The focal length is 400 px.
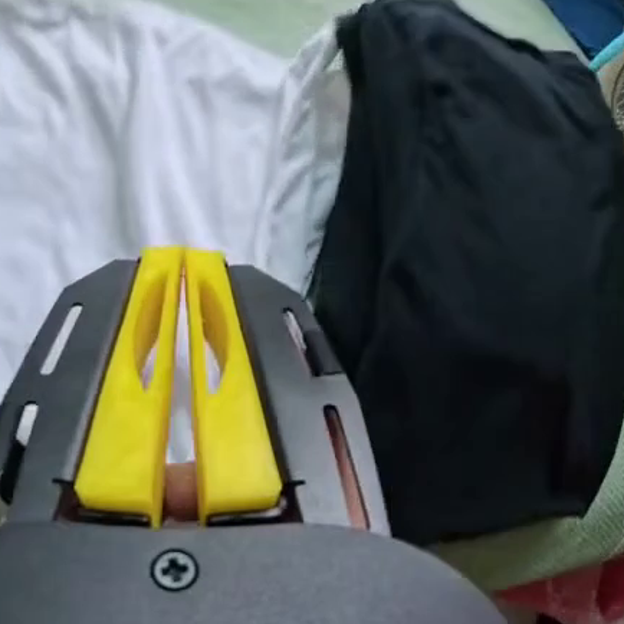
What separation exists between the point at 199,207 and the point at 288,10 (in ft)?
0.92

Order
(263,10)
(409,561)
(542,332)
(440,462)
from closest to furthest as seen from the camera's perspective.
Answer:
(409,561), (440,462), (542,332), (263,10)

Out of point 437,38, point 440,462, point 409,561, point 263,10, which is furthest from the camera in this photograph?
point 263,10

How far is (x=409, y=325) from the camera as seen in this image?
160mm

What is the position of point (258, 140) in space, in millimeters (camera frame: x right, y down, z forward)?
(-36, -129, 285)

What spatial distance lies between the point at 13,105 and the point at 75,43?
8.9 centimetres

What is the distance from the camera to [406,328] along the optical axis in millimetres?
159

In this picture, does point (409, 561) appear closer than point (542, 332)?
Yes

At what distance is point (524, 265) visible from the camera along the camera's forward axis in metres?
0.19

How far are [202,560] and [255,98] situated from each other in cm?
32.6

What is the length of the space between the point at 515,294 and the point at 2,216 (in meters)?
0.29

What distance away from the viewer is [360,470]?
0.233 ft

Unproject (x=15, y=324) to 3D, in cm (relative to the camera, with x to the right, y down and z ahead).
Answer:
(-16.6, 1.1, 18.5)

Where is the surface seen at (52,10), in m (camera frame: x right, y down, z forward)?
(-0.225, -0.285, 0.252)

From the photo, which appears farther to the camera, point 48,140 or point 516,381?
point 48,140

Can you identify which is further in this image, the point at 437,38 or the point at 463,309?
the point at 437,38

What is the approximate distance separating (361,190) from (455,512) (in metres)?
0.16

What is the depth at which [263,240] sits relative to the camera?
25.8 centimetres

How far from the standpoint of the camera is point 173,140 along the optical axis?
0.26 meters

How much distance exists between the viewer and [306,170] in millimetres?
286

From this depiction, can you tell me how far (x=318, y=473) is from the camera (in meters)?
0.07

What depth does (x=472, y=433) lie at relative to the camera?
0.16 meters

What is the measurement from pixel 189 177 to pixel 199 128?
0.05 meters
